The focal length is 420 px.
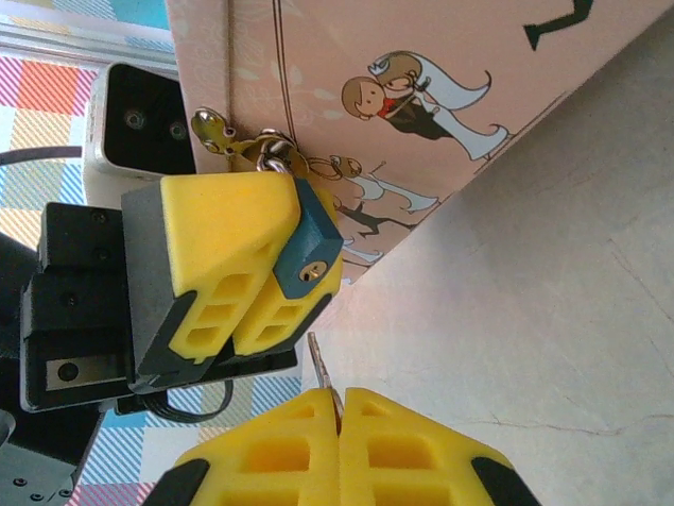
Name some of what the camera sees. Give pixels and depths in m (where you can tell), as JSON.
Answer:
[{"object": "pink tin", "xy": [421, 62], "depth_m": 0.087}, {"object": "pale marbled bench", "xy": [549, 317], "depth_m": 0.162}, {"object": "key", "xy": [318, 365]}, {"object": "padlock", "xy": [313, 240], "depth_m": 0.107}]

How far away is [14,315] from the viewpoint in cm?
18.0

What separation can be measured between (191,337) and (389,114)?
83mm

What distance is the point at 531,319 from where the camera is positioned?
0.563 feet

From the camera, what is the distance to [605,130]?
144mm

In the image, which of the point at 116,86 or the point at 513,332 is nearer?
the point at 116,86

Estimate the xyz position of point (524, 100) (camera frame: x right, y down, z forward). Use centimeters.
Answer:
(4.1, -3.3, 9.0)

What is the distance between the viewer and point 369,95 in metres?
0.099

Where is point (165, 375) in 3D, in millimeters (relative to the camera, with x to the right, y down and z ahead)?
(-54, 39, 130)

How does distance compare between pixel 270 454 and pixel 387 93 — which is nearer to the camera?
pixel 270 454

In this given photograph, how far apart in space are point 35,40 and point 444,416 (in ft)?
2.830

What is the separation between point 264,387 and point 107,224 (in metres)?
0.641

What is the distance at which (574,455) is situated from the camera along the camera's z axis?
0.144m

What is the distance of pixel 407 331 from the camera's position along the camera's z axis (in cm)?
29.3

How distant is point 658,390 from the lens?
118mm

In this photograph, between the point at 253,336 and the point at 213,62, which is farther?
the point at 253,336

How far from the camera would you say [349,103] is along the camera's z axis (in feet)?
0.337

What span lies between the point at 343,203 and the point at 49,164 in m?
0.753
